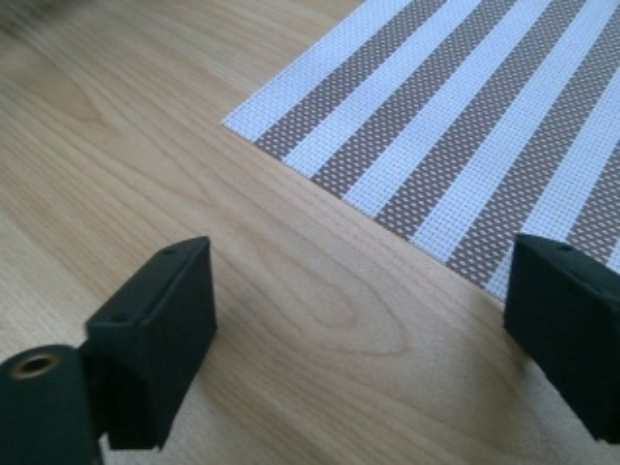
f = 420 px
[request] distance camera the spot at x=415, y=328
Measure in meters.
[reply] 0.101 m
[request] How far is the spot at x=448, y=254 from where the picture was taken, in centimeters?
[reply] 11.0 cm
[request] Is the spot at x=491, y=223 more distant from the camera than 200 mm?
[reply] no
